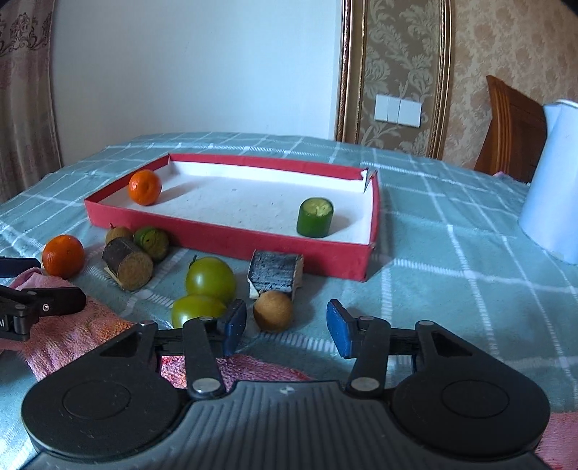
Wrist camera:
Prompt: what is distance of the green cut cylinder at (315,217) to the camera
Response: 24.3 centimeters

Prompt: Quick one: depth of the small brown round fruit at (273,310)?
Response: 15.6 centimeters

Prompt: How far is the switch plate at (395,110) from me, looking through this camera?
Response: 78.9 centimeters

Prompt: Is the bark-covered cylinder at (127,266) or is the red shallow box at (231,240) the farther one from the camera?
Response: The red shallow box

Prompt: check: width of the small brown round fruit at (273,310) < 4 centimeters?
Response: Yep

